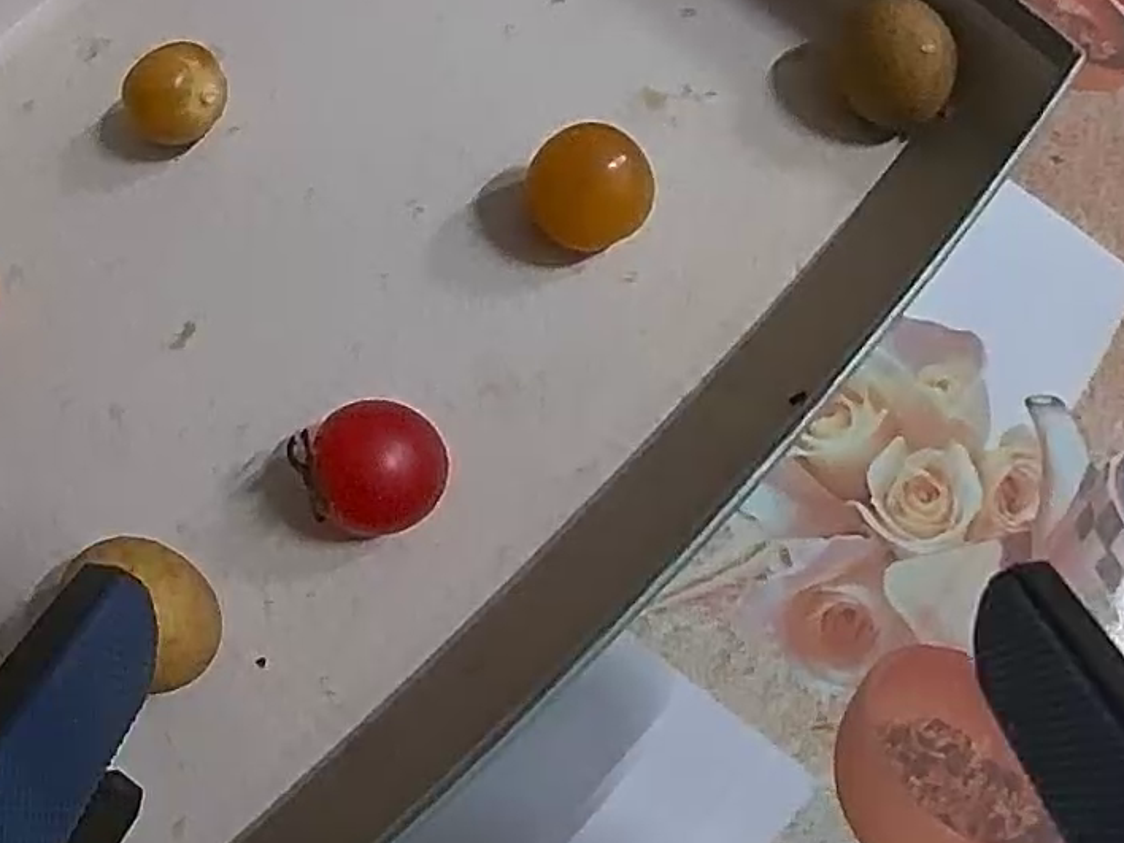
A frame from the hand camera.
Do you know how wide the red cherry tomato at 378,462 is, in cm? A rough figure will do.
2cm.

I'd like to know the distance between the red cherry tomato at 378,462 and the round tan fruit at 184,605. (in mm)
39mm.

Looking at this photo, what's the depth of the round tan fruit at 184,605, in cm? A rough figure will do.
14cm.

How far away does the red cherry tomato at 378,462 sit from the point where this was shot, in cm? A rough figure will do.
15cm.

